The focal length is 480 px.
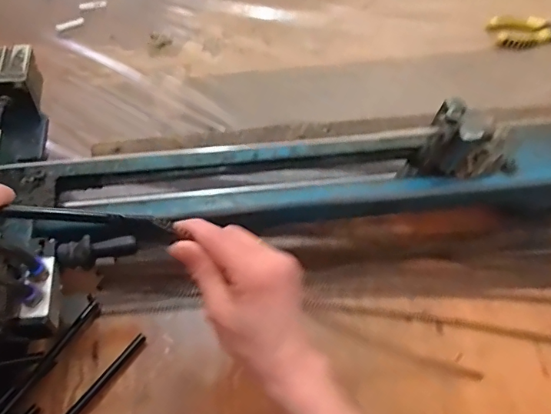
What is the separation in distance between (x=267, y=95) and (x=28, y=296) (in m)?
0.418

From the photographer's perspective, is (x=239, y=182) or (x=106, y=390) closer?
(x=106, y=390)

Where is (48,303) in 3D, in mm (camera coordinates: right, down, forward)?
(-182, 77, 373)

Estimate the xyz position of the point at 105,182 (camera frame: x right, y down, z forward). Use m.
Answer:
(-0.182, -0.026, 0.497)

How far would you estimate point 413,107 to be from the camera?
0.719 meters

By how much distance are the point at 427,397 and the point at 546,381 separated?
122mm

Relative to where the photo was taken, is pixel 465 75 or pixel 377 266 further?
pixel 465 75

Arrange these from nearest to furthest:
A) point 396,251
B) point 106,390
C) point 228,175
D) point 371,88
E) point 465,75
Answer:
1. point 106,390
2. point 228,175
3. point 396,251
4. point 371,88
5. point 465,75

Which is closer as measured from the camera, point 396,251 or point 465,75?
point 396,251

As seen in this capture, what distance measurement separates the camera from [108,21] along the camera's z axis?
0.732m

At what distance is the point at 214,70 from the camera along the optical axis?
692mm

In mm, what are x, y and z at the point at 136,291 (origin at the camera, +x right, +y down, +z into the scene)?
(-152, 90, 513)

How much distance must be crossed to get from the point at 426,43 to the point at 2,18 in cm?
71.7

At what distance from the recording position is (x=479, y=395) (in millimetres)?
509

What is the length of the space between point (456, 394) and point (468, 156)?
0.236 m

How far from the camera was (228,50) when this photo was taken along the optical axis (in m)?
0.715

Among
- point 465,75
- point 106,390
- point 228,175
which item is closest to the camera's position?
point 106,390

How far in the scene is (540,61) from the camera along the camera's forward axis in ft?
2.580

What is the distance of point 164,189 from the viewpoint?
0.513m

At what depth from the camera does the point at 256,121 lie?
659 mm

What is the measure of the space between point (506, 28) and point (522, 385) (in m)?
0.532

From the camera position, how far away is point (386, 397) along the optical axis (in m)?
0.491

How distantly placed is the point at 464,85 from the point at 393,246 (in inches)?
12.98
